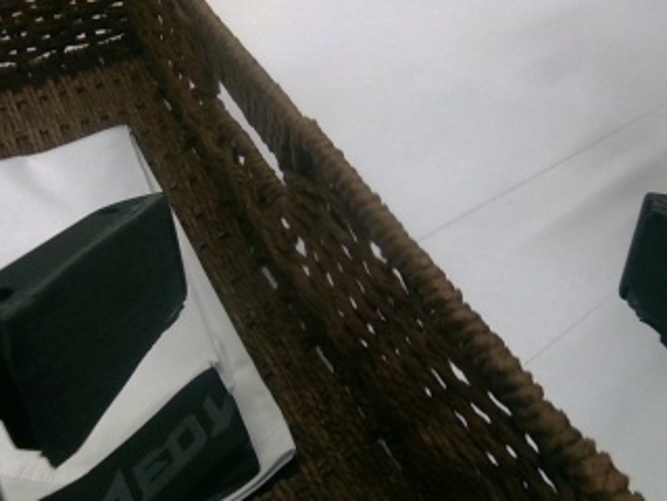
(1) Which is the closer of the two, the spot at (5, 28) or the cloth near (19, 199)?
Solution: When the spot at (5, 28) and the cloth near (19, 199) are compared by distance to the camera, the closer is the cloth near (19, 199).
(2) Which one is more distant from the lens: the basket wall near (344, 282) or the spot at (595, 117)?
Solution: When the basket wall near (344, 282) and the spot at (595, 117) are compared by camera distance, the farther is the spot at (595, 117).
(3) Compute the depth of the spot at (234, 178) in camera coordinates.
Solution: The spot at (234, 178) appears at a camera distance of 22.9cm.
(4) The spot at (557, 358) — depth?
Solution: The camera is separated from the spot at (557, 358) by 23.7cm.
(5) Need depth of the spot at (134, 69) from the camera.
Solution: The spot at (134, 69) has a depth from the camera of 32.6cm.
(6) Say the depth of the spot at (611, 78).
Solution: The camera sees the spot at (611, 78) at a depth of 37.8cm.
